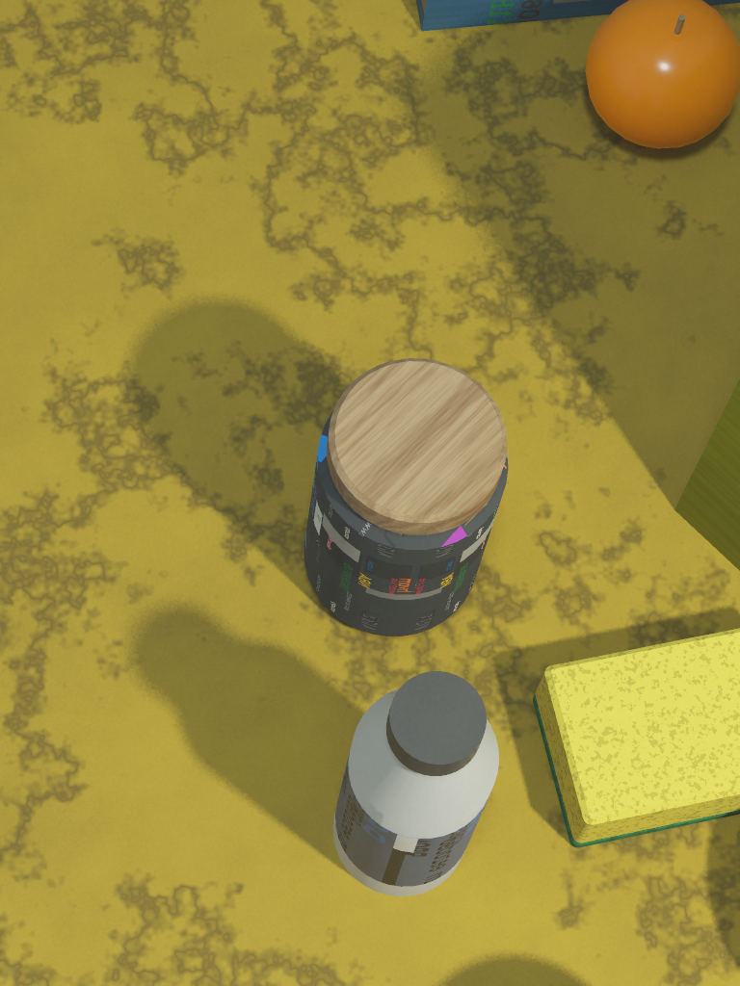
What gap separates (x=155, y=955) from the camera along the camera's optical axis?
90.1 centimetres

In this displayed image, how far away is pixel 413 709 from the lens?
800mm

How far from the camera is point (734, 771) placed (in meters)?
0.91

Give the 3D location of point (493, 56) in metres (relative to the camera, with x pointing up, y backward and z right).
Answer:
(0.176, -1.048, 0.050)

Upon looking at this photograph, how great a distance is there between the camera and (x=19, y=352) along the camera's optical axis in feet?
3.23

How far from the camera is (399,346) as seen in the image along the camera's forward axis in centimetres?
99.6

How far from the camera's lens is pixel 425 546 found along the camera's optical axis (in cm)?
86.3

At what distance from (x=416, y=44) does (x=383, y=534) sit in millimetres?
269

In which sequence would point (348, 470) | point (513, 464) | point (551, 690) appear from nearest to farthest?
point (348, 470) < point (551, 690) < point (513, 464)

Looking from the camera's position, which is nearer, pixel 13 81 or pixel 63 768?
pixel 63 768

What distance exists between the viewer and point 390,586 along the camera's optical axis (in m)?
0.90

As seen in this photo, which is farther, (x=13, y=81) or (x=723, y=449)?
(x=13, y=81)

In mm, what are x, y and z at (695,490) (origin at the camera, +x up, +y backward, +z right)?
(1, -954, 119)

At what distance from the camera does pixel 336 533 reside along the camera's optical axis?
882 millimetres

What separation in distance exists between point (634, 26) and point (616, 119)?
0.04 m

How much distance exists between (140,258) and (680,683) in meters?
0.27

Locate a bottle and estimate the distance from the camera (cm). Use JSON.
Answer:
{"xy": [415, 785], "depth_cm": 81.4}

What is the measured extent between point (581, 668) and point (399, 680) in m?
0.07
